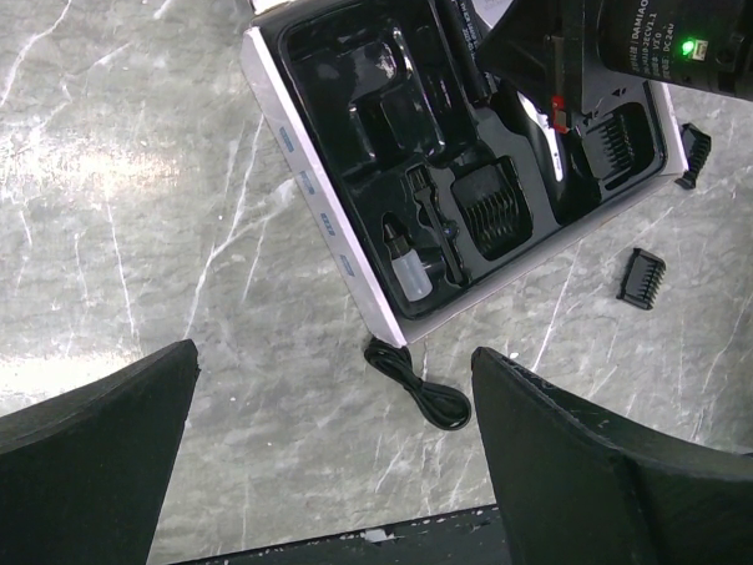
- Looking at the image, how far left or right of the fingertips is the box at (388, 31)?
- right: 1.0 inches
- how far away is the box at (388, 31) from the camera in this shot
- 12.7 inches
